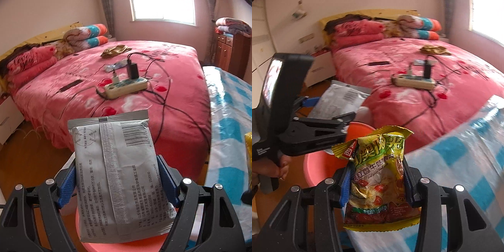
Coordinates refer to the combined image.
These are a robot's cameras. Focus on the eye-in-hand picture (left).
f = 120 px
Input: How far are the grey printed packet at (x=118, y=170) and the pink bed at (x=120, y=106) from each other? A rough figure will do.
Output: Approximately 30 centimeters.
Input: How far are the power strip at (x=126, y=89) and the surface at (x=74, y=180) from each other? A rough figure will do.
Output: Approximately 39 centimeters.
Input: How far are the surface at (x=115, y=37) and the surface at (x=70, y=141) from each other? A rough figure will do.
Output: Approximately 294 centimeters.
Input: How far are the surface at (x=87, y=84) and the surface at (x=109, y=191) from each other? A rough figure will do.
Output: Approximately 57 centimeters.
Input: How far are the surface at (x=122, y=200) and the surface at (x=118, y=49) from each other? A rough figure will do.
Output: Approximately 114 centimeters.
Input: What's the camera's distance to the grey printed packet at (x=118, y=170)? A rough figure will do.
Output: Roughly 9 centimeters from the viewpoint.
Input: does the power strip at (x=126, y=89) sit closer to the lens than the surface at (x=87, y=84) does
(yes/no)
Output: Yes.
